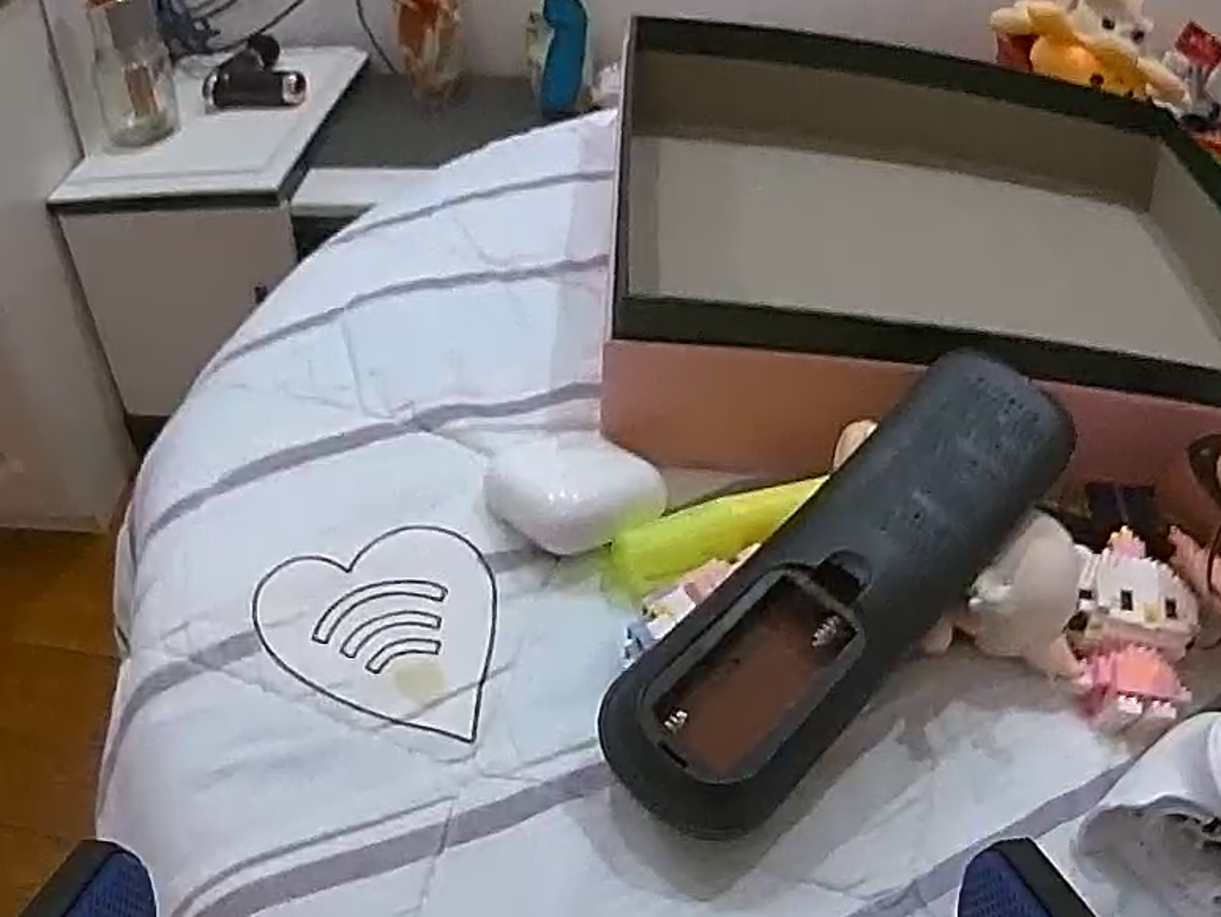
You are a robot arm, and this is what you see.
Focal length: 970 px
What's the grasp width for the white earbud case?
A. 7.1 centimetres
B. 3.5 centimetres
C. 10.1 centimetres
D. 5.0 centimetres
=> D. 5.0 centimetres
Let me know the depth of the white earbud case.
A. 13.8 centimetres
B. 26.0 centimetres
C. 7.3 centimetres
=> B. 26.0 centimetres
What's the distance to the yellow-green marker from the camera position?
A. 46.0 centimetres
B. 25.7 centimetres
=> B. 25.7 centimetres
